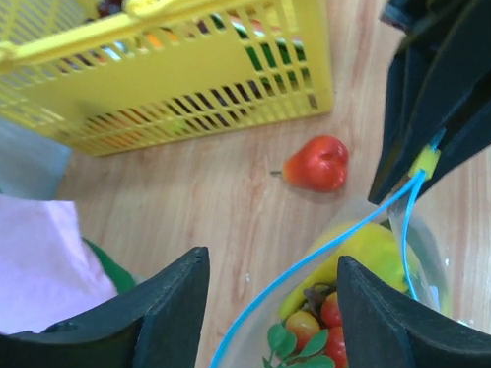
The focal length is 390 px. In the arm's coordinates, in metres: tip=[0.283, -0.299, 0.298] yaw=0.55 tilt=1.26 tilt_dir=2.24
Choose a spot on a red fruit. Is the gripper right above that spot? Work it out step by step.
Red fruit: at (329, 314)
Going straight down, the gripper lands at: (368, 325)
Gap right in the image ≈ -0.005 m
Gap up in the image ≈ -0.008 m, after correcting for the viewing angle (in raw pixels, the point is above the landing spot)
Image right, in the arm's axes = (cos(yaw), sin(yaw)) = (cos(0.55), sin(0.55)) = (0.853, 0.523)
Image up, in the arm's axes = (-sin(yaw), cos(yaw)) = (-0.523, 0.853)
Move = gap right × image right + gap up × image up = -0.005 × (0.853, 0.523) + (-0.008) × (-0.523, 0.853) = (0.000, -0.009) m
Goal = tip + move = (0.283, -0.299) + (0.000, -0.009) = (0.283, -0.308) m
Distance to move = √(0.000² + (-0.009)²) = 0.009 m
Lined up (within 0.02 m)? 0.009 < 0.02, so yes
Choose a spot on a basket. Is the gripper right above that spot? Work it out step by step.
Basket: at (224, 54)
Going straight down, the gripper lands at: (368, 325)
Gap right in the image ≈ -0.100 m
Gap up in the image ≈ 0.235 m
Image right, in the arm's axes = (cos(yaw), sin(yaw)) = (cos(0.55), sin(0.55)) = (0.853, 0.523)
Image up, in the arm's axes = (-sin(yaw), cos(yaw)) = (-0.523, 0.853)
Move = gap right × image right + gap up × image up = -0.100 × (0.853, 0.523) + 0.235 × (-0.523, 0.853) = (-0.208, 0.148) m
Goal = tip + move = (0.283, -0.299) + (-0.208, 0.148) = (0.075, -0.151) m
Distance to move = √((-0.208)² + 0.148²) = 0.255 m
Lined up (within 0.02 m)? 0.255 ≥ 0.02, so no
